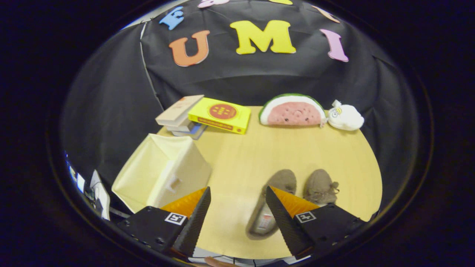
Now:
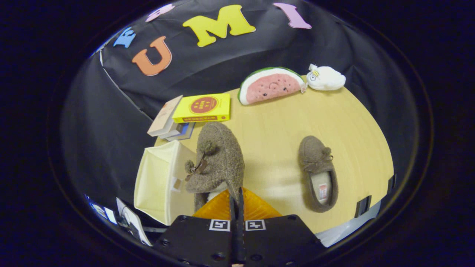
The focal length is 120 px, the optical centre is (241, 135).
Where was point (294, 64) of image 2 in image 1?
[319, 96]
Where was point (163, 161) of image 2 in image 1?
[163, 154]
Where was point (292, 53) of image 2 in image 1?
[321, 85]
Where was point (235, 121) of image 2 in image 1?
[249, 137]
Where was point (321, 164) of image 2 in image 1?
[327, 196]
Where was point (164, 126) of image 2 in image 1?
[176, 119]
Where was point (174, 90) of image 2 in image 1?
[197, 87]
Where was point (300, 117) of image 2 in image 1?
[313, 149]
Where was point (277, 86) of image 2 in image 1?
[300, 115]
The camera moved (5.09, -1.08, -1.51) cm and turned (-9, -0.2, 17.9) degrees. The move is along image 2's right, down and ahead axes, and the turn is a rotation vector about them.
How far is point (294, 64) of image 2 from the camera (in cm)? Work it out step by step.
Same point in image 1: (319, 96)
Lens distortion: too large to triangulate
Depth by eye ~ 59.8 cm
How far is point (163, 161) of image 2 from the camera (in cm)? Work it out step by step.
Same point in image 1: (163, 154)
Lens distortion: too large to triangulate
Depth by eye ~ 40.8 cm
